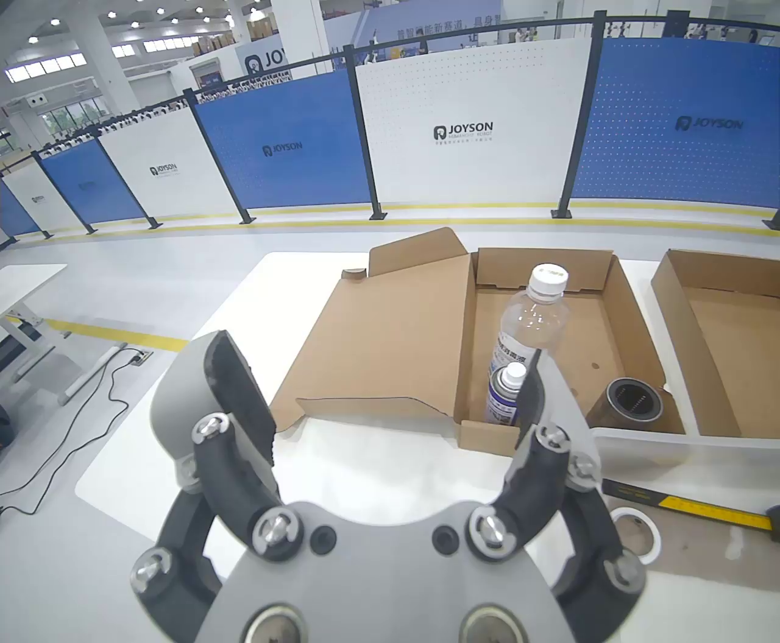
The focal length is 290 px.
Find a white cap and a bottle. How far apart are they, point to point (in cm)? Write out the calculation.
White cap: at (548, 280), depth ≈ 25.0 cm
Bottle: at (534, 315), depth ≈ 27.2 cm
Offset in the image plane ≈ 2.9 cm
Depth offset = 27.2 - 25.0 = 2.2 cm
Straight-line distance = √(offset in the image plane² + depth offset²) = √(2.9² + 2.2²) = 3.6 cm
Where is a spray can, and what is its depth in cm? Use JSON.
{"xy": [504, 382], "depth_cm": 27.8}
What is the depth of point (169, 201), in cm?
316.9
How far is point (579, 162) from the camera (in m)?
1.914
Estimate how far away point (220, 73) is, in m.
2.451
